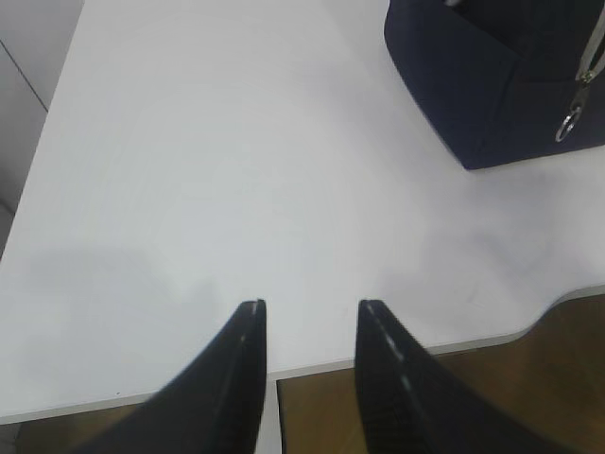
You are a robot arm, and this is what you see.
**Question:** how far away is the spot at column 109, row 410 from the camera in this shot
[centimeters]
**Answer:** 34.9 centimeters

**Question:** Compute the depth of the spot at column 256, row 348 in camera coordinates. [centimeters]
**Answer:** 10.0 centimeters

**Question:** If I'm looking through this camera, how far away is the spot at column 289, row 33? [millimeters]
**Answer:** 590 millimeters

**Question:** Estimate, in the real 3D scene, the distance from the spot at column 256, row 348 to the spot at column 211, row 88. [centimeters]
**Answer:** 47.7 centimeters

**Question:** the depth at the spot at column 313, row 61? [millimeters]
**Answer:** 550 millimeters

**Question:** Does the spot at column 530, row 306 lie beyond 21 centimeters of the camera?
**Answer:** yes

